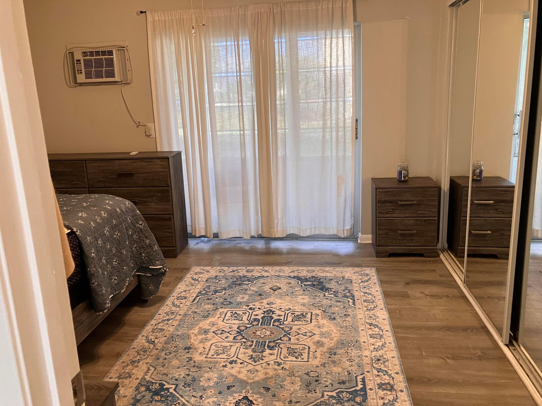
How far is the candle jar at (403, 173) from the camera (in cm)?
385.5
